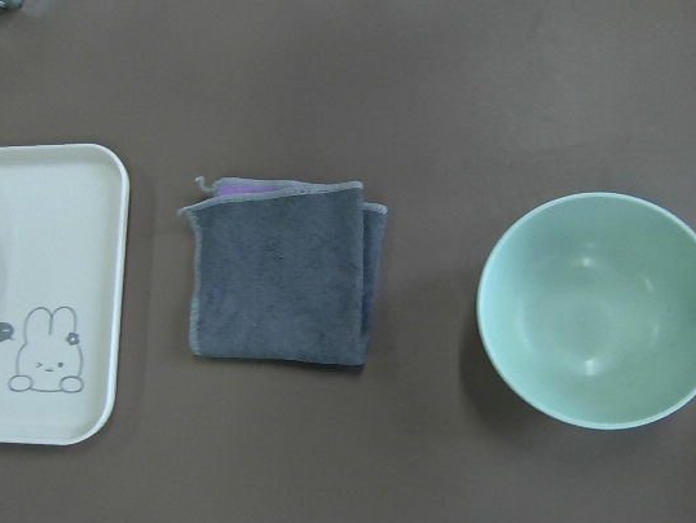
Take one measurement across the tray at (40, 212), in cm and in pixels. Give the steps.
Actual span: about 22.4 cm
Edge pixels: (41, 146), (41, 443)
Span in the image = 443 - 146 = 297 px
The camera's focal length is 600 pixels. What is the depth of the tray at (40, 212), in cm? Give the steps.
Distance from the camera = focal length * actual span / span in the image = 600 * 22.4 / 297 = 45.3 cm
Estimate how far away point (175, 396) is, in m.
0.42
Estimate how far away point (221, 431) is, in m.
0.41
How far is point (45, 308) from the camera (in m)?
0.44
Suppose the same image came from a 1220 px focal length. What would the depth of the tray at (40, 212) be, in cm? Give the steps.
Distance from the camera = focal length * actual span / span in the image = 1220 * 22.4 / 297 = 92.0 cm
